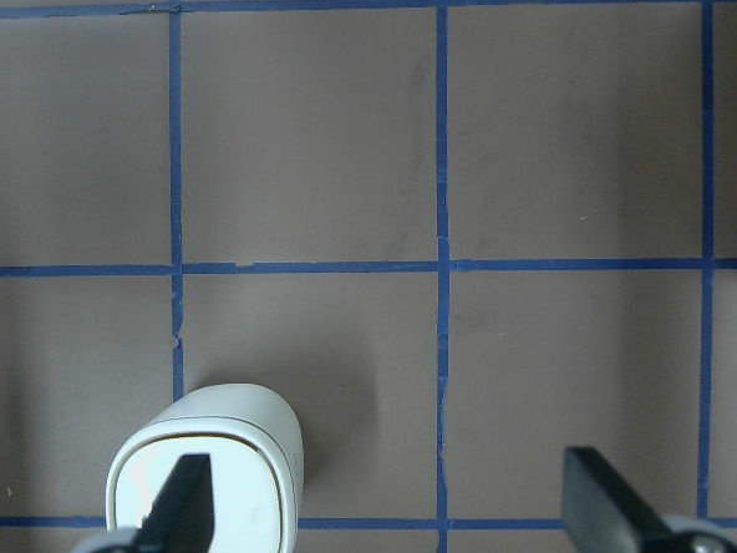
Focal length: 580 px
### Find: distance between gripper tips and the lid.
10.5 inches

